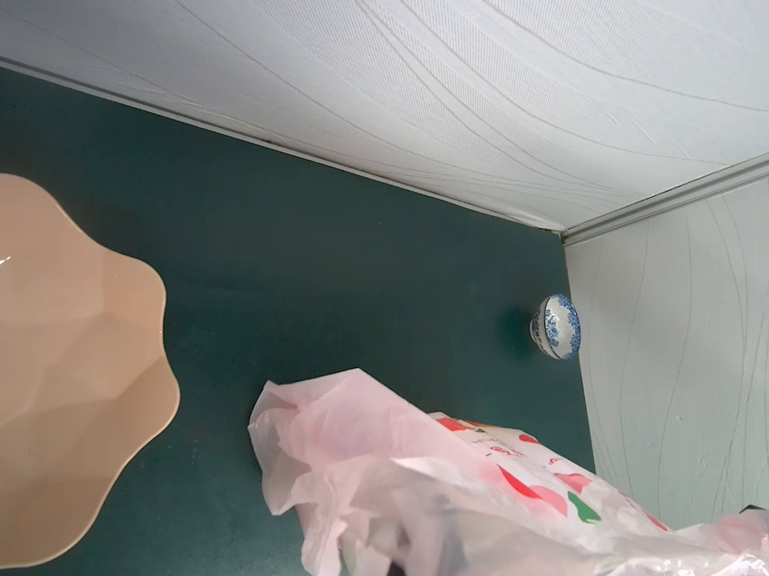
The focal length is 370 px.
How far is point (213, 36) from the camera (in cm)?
29.5
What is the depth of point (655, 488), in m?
0.71
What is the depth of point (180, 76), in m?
0.34
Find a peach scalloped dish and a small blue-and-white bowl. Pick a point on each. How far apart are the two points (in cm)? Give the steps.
Peach scalloped dish: pixel (23, 367), depth ~ 28.0 cm
Small blue-and-white bowl: pixel (557, 326), depth ~ 69.0 cm
Gap in the image plane ~ 55.7 cm
Depth gap = 69.0 - 28.0 = 41.0 cm
Total distance = sqrt(gap in the image plane**2 + depth gap**2) = sqrt(55.7**2 + 41.0**2) = 69.2 cm
